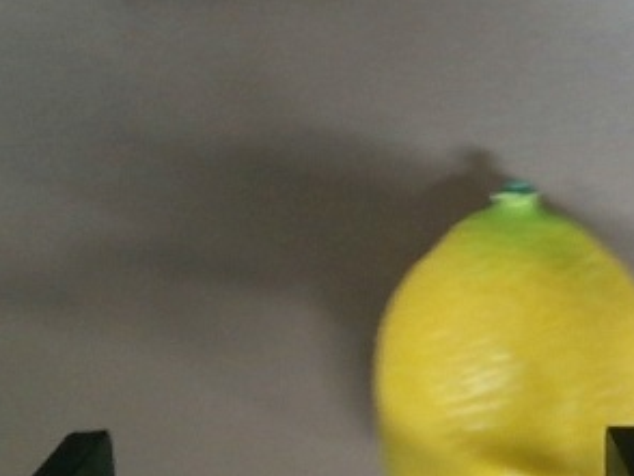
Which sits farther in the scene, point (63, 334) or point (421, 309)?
point (63, 334)

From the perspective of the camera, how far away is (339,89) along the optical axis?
0.625ft

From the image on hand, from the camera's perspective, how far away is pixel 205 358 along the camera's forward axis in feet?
0.74

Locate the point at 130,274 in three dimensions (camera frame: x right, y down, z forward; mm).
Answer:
(-46, 9, 220)

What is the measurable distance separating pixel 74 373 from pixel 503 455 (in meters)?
0.13

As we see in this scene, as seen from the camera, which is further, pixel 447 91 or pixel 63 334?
pixel 63 334

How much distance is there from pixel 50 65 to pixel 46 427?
0.333 ft

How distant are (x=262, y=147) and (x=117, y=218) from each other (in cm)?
4.2

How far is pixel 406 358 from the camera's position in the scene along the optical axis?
16.4 cm

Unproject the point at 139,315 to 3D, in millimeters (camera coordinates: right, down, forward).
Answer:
(-45, 19, 224)

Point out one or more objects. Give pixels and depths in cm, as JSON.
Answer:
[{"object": "yellow lemon", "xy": [525, 395], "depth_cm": 14.9}]

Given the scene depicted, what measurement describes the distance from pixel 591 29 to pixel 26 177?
0.459 ft

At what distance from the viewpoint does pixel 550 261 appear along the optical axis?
0.511ft

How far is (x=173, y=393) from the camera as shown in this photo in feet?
0.76

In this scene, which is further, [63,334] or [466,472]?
[63,334]

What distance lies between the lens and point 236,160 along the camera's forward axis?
20.2cm

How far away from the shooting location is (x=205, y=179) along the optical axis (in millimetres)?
206

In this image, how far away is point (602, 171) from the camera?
18.7 centimetres
